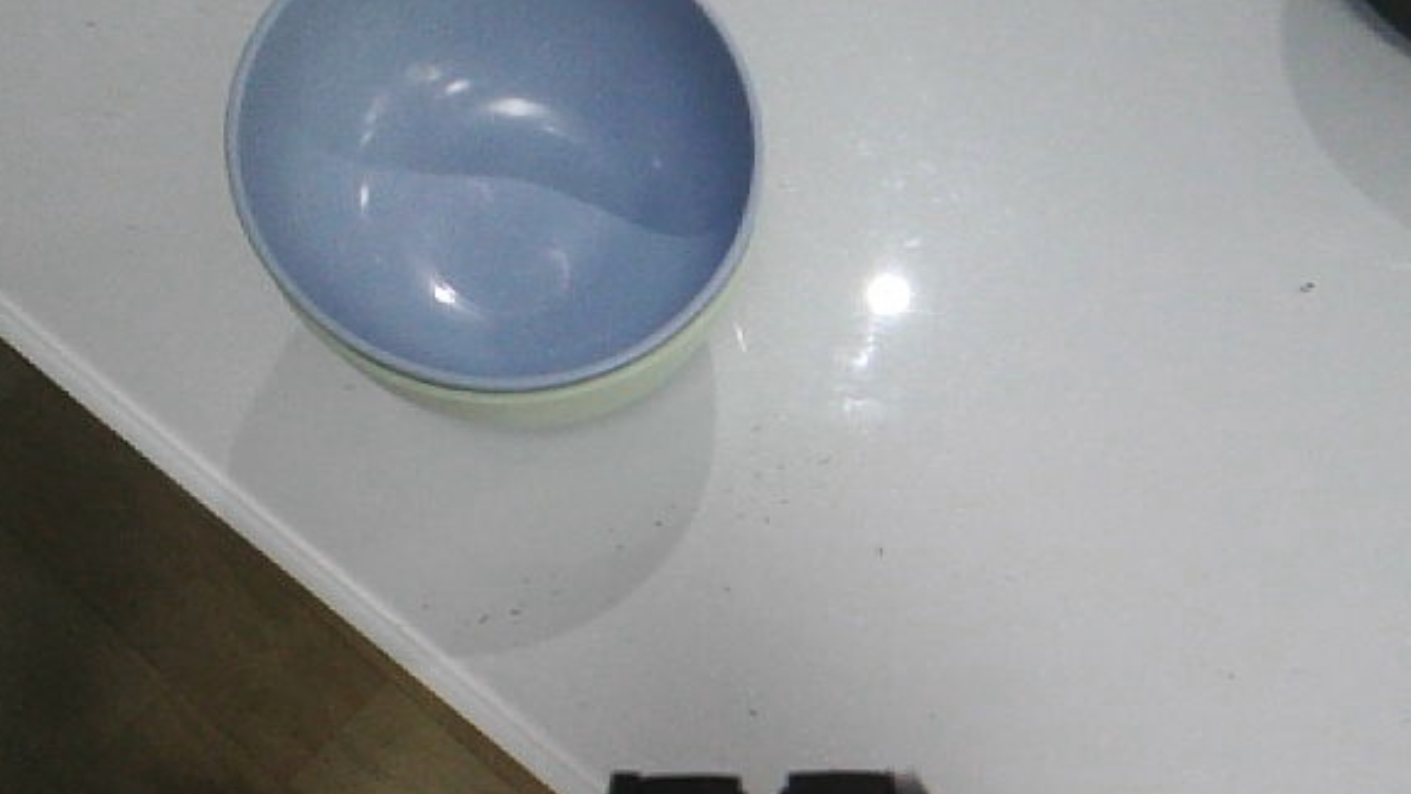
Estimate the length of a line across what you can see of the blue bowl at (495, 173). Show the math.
Real size ≈ 13.2 cm
Edges: (232, 185), (753, 185)
Size in pixels = 753 - 232 = 521 px
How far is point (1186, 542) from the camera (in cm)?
36.0
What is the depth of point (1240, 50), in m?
0.427
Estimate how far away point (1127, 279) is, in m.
0.391
